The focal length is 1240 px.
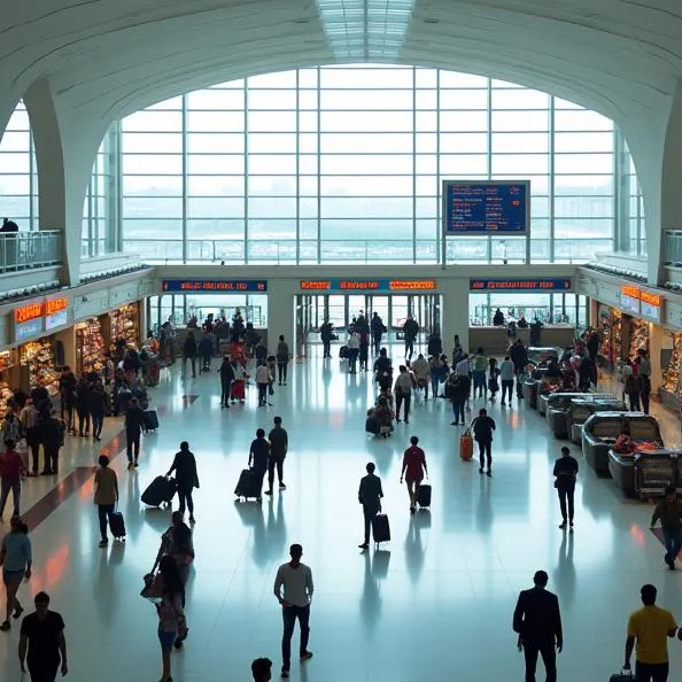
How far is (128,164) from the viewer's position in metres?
42.1

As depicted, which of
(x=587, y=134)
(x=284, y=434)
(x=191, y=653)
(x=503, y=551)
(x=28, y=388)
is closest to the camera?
(x=191, y=653)

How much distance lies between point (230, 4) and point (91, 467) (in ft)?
28.8

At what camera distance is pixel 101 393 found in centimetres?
2323

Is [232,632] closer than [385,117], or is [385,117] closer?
[232,632]

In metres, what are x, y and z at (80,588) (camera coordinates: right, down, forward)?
(-2.80, 2.66, 13.60)

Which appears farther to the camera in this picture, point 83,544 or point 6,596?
point 83,544

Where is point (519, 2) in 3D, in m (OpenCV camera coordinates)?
(3.19, -6.04, 21.85)

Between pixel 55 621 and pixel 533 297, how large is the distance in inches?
1349

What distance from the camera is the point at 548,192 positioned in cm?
4142

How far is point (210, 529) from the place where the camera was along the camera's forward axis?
1630cm

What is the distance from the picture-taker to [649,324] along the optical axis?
30.6 metres

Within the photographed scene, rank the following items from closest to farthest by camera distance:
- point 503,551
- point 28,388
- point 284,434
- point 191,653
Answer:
point 191,653
point 503,551
point 284,434
point 28,388

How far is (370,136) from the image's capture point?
41614 millimetres

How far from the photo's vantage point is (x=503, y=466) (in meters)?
20.7

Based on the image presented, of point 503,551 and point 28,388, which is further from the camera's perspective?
point 28,388

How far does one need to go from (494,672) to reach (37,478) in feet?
36.0

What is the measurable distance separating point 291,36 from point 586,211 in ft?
51.3

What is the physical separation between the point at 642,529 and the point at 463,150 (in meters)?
26.7

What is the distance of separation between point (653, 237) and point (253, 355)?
13.8 meters

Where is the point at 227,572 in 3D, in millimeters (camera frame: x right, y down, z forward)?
(-1272, 2601, 14154)

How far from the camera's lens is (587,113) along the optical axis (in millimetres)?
40896

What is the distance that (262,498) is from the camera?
59.8 ft
